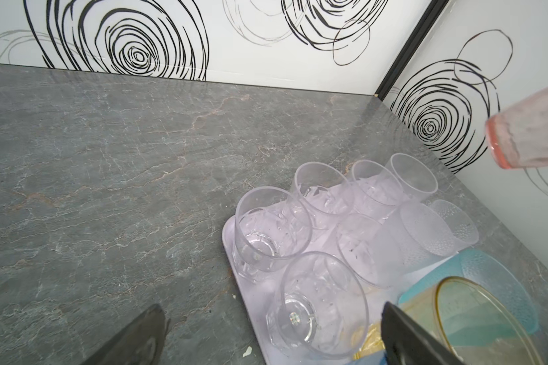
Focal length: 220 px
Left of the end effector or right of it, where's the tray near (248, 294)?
left
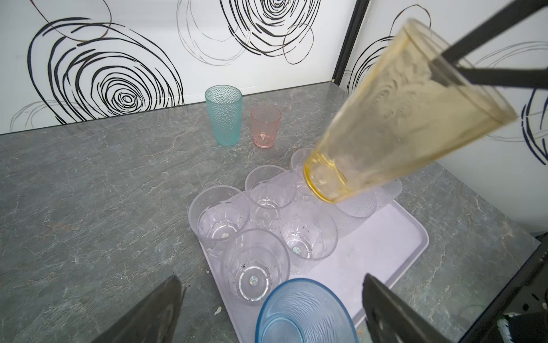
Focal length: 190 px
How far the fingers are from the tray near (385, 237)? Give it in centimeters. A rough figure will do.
36 cm
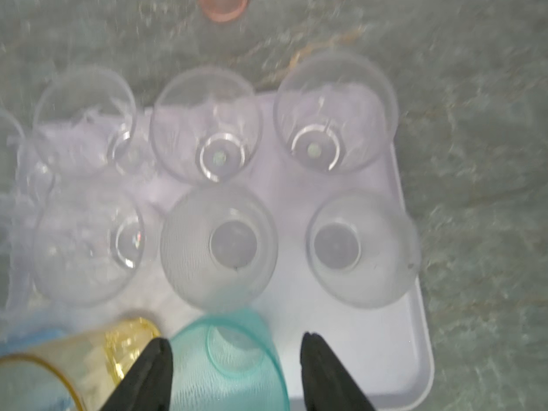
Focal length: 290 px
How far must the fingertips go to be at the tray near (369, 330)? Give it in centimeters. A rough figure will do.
21 cm
